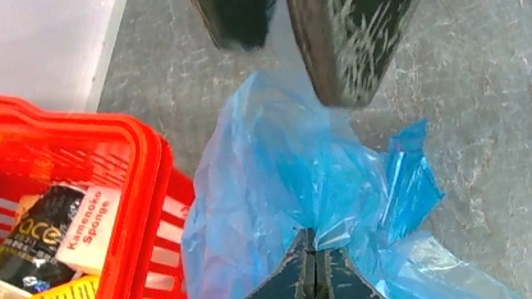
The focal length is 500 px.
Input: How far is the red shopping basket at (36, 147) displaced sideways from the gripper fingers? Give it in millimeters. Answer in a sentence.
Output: Taken left-right from the claw, the red shopping basket at (36, 147) is located 195 mm to the left.
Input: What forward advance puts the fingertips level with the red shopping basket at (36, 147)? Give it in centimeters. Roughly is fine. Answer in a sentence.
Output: To be level with the red shopping basket at (36, 147), the gripper must still advance 16 cm.
